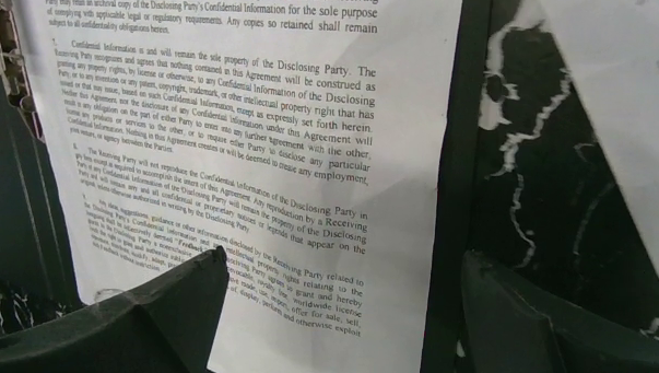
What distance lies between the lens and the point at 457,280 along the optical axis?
0.497 ft

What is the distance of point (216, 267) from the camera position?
14.0 cm

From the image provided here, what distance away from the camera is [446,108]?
137 millimetres

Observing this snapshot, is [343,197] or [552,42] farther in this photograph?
[343,197]

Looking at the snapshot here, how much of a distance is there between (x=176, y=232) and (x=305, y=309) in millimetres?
72

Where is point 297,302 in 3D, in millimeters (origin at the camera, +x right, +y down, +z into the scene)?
(-12, 47, 191)

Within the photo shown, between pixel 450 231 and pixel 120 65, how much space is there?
152 millimetres

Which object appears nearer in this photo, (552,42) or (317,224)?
(552,42)

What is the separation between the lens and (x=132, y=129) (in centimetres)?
21.4

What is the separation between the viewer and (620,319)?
0.417 feet

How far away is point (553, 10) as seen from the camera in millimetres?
116

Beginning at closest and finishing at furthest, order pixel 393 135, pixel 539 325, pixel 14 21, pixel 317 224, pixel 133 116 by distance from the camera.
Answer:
pixel 539 325, pixel 393 135, pixel 317 224, pixel 133 116, pixel 14 21

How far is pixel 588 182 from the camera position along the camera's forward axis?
0.401ft

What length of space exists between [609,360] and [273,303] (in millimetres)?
155

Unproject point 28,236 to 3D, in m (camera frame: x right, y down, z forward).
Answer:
(-0.181, 0.031, 0.298)

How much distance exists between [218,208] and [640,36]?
0.516ft

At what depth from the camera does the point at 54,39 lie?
0.740 feet

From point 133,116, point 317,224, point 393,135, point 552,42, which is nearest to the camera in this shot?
point 552,42

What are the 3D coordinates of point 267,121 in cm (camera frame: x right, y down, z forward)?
(-2.2, -2.3, 17.3)

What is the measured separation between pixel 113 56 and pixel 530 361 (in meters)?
0.197

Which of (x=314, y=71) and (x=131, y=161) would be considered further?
(x=131, y=161)

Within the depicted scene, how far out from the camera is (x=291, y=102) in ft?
0.541

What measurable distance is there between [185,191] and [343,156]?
8.2cm
